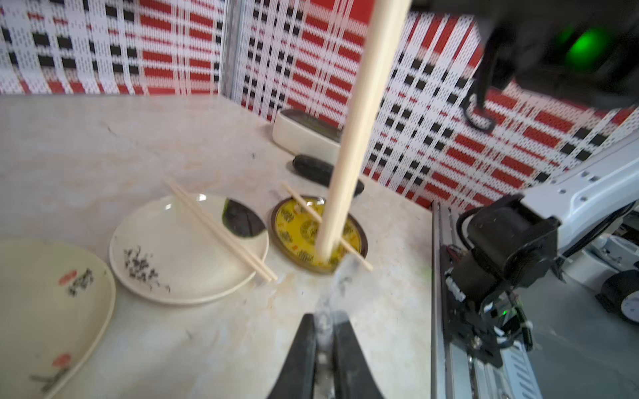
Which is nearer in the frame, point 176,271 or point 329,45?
point 176,271

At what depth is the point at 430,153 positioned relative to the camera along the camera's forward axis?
58.8 centimetres

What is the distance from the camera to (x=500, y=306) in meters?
0.338

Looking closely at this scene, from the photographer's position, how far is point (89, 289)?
185 mm

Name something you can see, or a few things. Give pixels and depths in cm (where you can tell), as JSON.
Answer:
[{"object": "white plate", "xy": [154, 241], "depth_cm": 24.1}, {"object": "yellow plate", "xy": [294, 220], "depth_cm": 34.6}, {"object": "crinkly clear plastic sleeve", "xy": [337, 286]}]

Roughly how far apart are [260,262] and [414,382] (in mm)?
193

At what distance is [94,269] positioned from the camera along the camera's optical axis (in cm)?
19.2

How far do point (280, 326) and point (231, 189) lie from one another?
0.218 meters

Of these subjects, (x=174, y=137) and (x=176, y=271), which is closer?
(x=176, y=271)

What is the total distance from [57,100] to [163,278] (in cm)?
40.8

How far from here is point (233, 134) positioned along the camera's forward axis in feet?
1.674

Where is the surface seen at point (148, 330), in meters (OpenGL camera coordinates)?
(-0.142, -0.102, -0.183)

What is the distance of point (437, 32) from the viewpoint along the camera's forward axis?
49.5cm

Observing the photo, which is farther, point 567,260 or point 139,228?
point 567,260

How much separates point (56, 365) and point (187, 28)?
0.683 m

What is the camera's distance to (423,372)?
0.238m

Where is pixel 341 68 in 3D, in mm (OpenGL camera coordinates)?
(51, 321, -601)

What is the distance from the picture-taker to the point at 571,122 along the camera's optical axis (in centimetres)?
46.2
